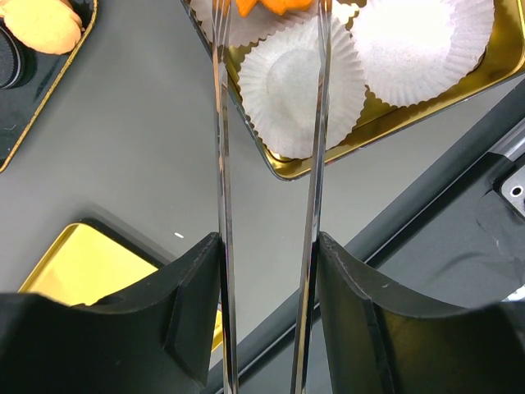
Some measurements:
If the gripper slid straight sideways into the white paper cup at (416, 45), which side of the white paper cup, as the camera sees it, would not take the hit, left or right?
right
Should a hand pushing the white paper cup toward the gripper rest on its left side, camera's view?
no
